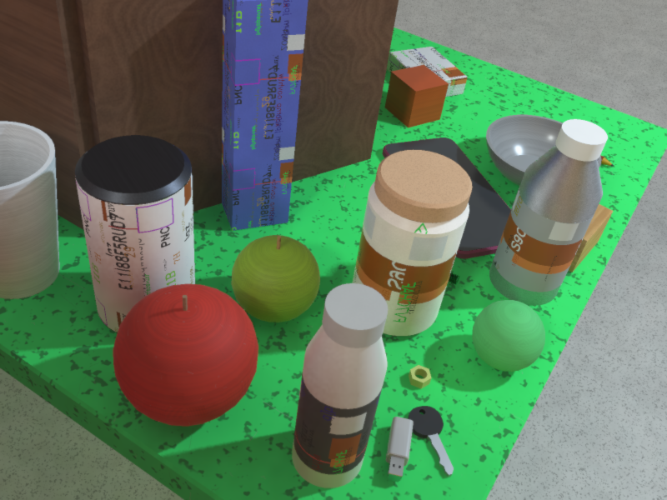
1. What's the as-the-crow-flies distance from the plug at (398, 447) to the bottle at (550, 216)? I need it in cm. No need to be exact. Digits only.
19
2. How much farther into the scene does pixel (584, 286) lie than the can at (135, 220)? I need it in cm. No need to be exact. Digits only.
16
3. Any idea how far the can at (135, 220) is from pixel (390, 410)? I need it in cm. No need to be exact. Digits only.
20
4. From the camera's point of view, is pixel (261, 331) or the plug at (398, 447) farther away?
pixel (261, 331)
